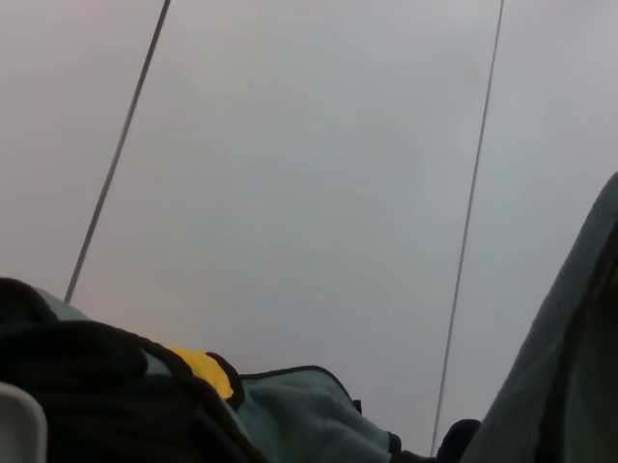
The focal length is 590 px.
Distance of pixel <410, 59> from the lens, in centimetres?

Approximately 70.4 cm.

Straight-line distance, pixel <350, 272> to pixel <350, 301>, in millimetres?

Around 30 mm.

